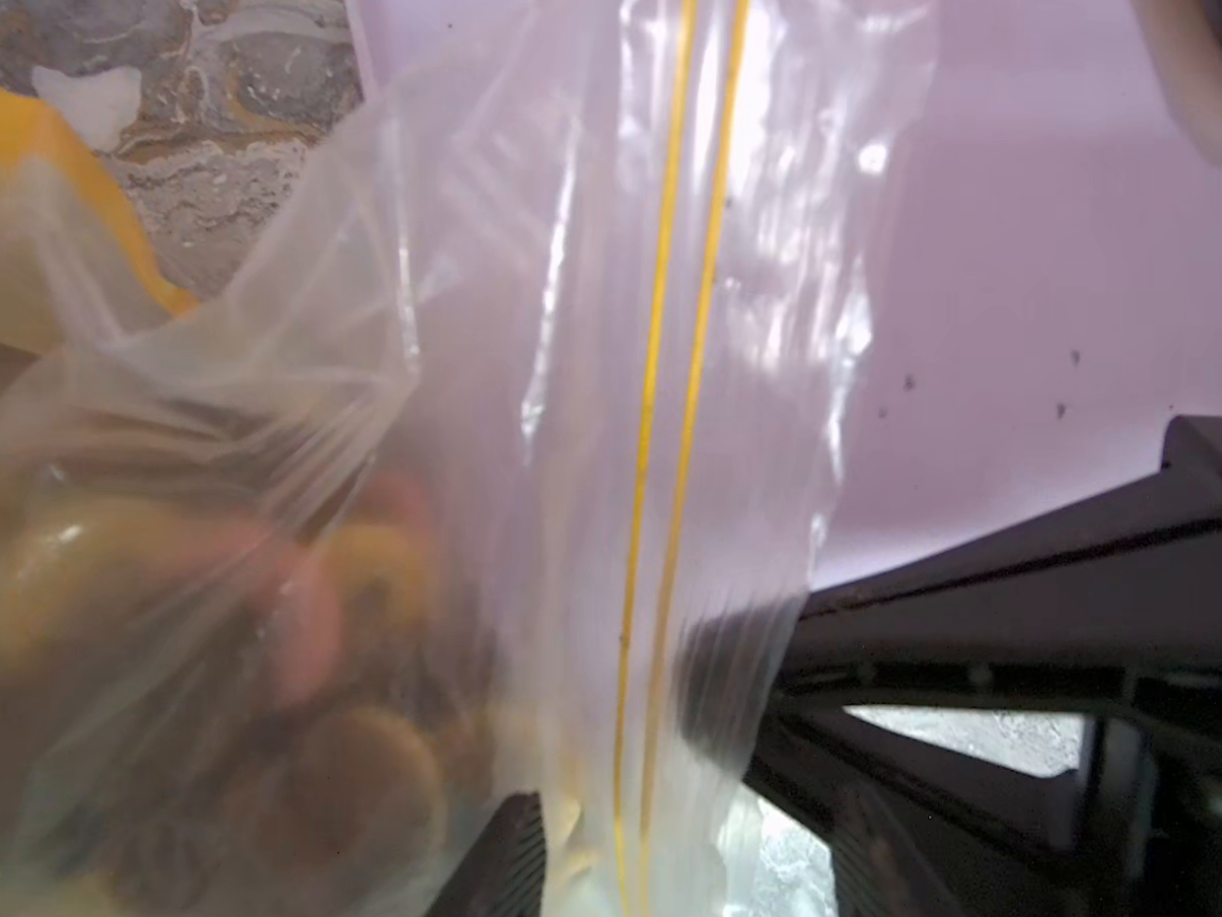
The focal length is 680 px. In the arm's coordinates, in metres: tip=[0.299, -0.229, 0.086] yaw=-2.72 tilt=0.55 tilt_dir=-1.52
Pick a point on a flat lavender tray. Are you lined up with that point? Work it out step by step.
Flat lavender tray: at (1045, 206)
Spot straight below the gripper: (661, 747)
Offset right in the image ≈ 0.115 m
Offset up in the image ≈ 0.113 m
Image right, in the arm's axes = (cos(yaw), sin(yaw)) = (cos(-2.72), sin(-2.72)) = (-0.912, -0.409)
Image up, in the arm's axes = (-sin(yaw), cos(yaw)) = (0.409, -0.912)
Move = offset right × image right + offset up × image up = 0.115 × (-0.912, -0.409) + 0.113 × (0.409, -0.912) = (-0.059, -0.150) m
Target = tip + move = (0.299, -0.229) + (-0.059, -0.150) = (0.240, -0.379) m
Distance to move = √((-0.059)² + (-0.150)²) = 0.161 m
Lined up (within 0.02 m)? 0.161 ≥ 0.02, so no
